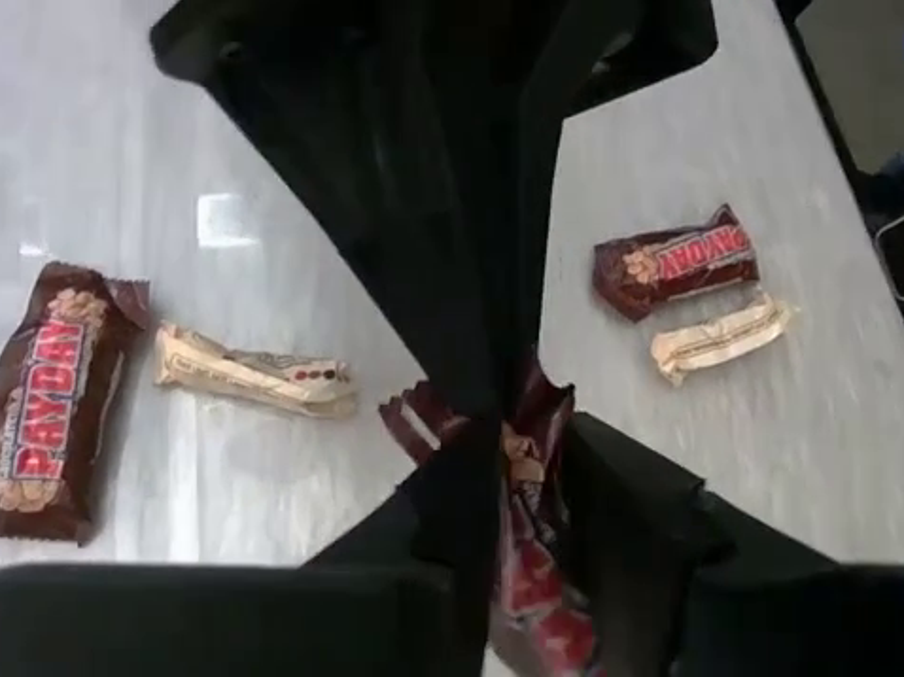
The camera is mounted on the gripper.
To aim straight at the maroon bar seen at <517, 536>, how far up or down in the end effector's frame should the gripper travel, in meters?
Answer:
down 0.005 meters
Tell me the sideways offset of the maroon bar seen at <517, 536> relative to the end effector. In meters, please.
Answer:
left 0.004 meters
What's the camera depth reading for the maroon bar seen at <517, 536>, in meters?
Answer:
approximately 0.095 meters
